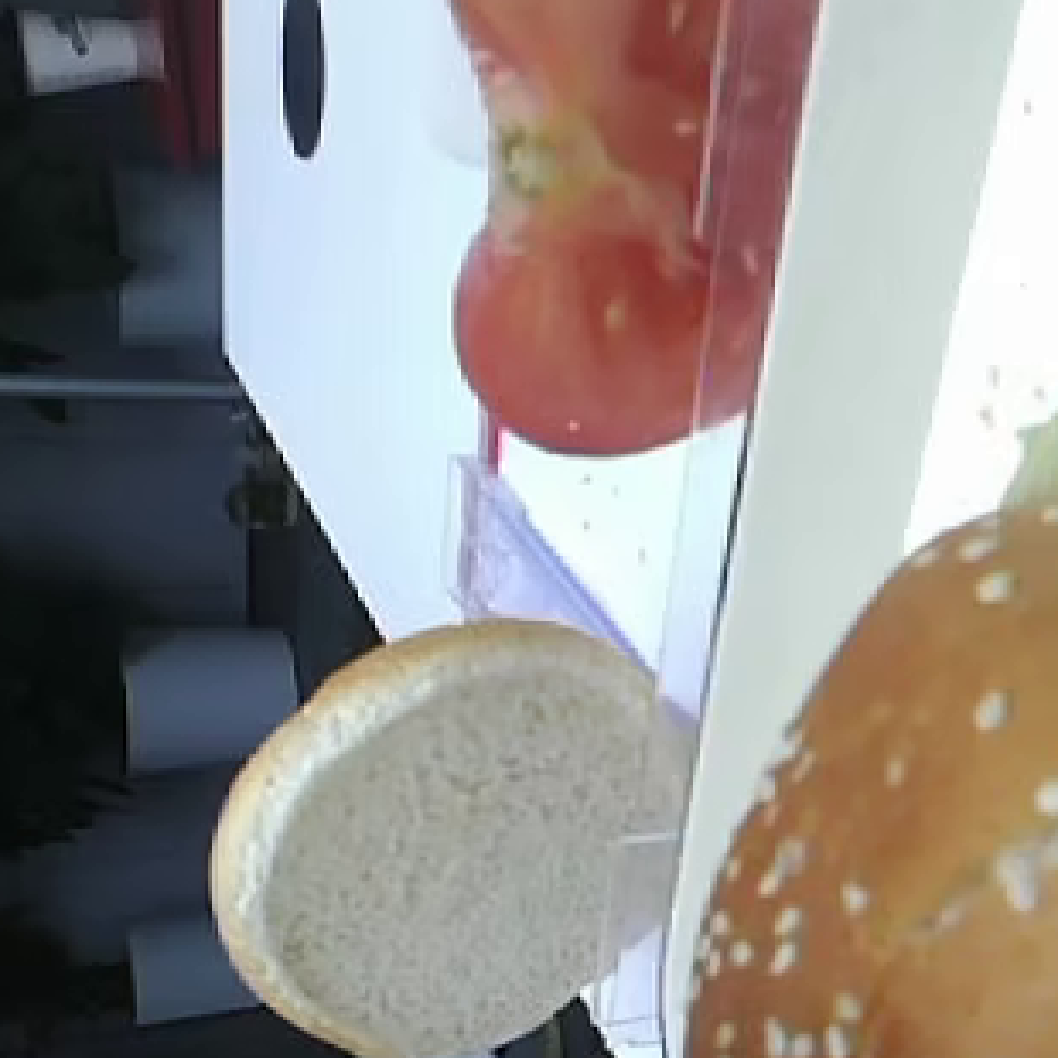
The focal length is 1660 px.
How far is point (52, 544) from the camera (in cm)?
353.4
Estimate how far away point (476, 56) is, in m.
0.223
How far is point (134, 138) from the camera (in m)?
3.034
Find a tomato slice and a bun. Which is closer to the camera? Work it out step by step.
Tomato slice: at (619, 271), depth ~ 24.1 cm
Bun: at (967, 1008), depth ~ 10.4 cm
Compare the depths: 10.4 < 24.1
Closer: bun
